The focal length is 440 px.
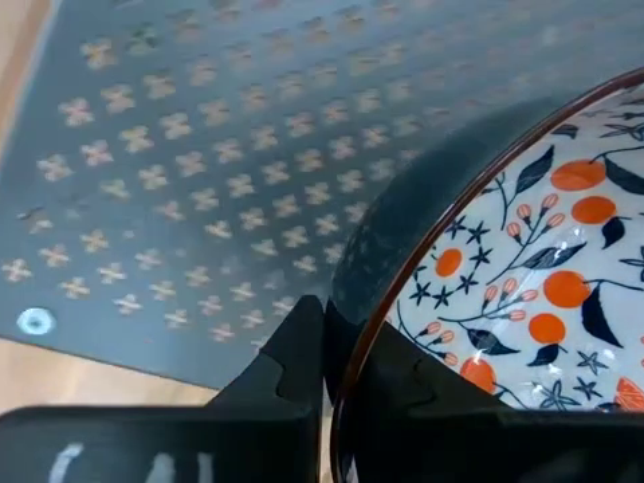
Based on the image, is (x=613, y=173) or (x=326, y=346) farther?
(x=613, y=173)

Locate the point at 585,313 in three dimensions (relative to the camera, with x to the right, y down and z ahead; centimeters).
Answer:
(8.2, 2.2, 13.8)

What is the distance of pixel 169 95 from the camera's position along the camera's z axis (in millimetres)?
113

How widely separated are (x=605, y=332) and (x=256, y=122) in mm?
124

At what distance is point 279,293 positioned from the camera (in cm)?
14.9

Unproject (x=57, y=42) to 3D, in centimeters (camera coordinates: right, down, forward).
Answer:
(-6.4, -4.8, 10.1)

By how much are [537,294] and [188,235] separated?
0.360 feet

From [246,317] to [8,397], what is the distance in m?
0.22

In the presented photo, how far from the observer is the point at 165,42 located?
0.11 metres

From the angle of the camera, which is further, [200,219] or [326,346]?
[200,219]

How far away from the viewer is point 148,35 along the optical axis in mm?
107

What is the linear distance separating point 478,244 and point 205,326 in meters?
0.09

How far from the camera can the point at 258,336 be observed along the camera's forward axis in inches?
6.01

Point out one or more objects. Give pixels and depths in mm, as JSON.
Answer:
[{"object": "platform", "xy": [173, 175], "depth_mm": 121}]

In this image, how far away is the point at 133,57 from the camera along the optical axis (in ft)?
0.35

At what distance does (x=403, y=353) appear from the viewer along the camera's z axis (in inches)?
2.98

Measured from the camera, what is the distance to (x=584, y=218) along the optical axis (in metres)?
0.13

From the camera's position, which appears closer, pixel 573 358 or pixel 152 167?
pixel 152 167
